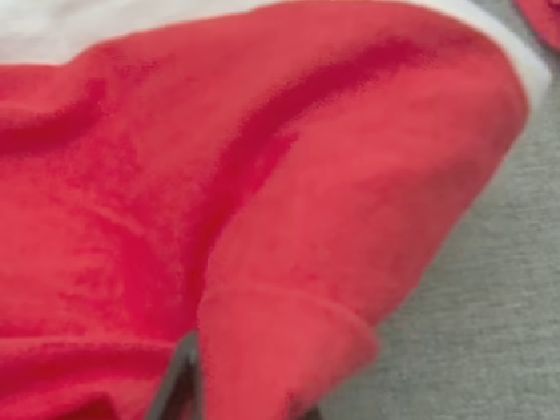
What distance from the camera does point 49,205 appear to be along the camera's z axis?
119 millimetres

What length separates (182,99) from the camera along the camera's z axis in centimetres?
11.9

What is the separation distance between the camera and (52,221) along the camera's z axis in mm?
118

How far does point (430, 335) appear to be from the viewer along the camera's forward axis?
0.137 metres

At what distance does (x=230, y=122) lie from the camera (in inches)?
4.57

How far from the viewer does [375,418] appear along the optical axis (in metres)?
0.127

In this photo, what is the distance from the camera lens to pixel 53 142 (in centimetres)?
12.1
